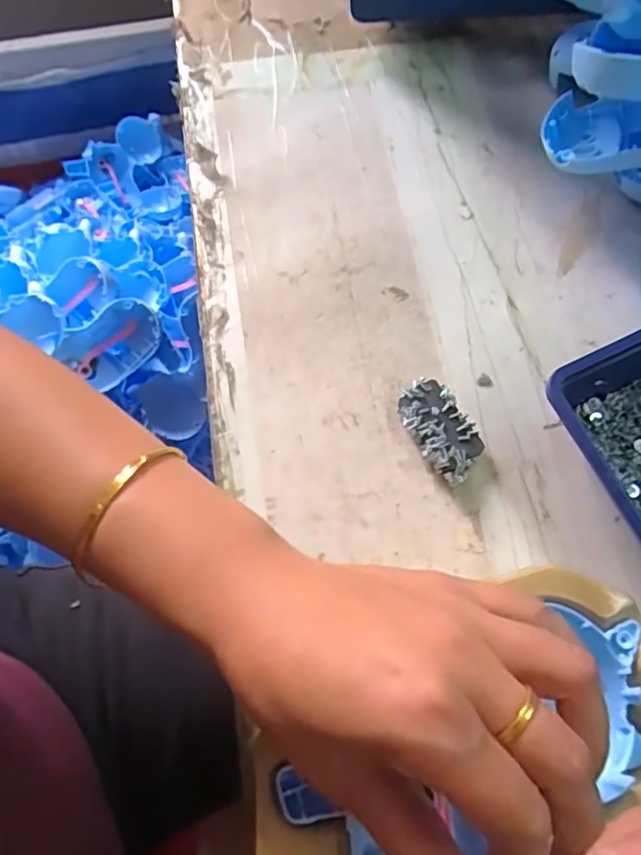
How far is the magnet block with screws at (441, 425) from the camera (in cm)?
34.3
